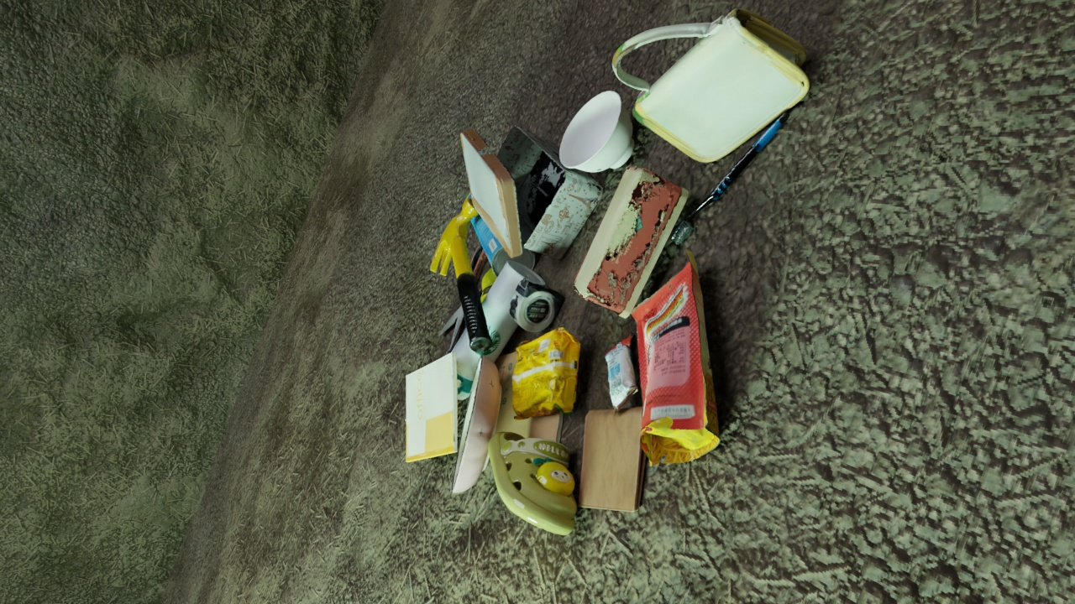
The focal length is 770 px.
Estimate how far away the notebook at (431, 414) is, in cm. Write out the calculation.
Endpoints: (431, 362), (431, 457)
Physical size ≈ 14.7 cm
Apparent size = 457 - 362 = 95 px
Depth = focal length * physical size / apparent size = 770 * 14.7 / 95 = 119.1 cm
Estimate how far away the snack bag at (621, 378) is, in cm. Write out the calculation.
Endpoints: (618, 342), (625, 408)
Physical size ≈ 7.6 cm
Apparent size = sqrt((625 - 618)^2 + (408 - 342)^2) = 66 px
Depth = focal length * physical size / apparent size = 770 * 7.6 / 66 = 88.7 cm
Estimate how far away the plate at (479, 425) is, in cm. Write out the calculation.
Endpoints: (493, 361), (463, 493)
Physical size ≈ 18.8 cm
Apparent size = sqrt((493 - 463)^2 + (493 - 361)^2) = 135 px
Depth = focal length * physical size / apparent size = 770 * 18.8 / 135 = 107.2 cm
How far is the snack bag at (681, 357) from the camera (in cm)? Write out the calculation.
Endpoints: (688, 253), (702, 456)
Physical size ≈ 21.3 cm
Apparent size = sqrt((702 - 688)^2 + (456 - 253)^2) = 203 px
Depth = focal length * physical size / apparent size = 770 * 21.3 / 203 = 80.8 cm
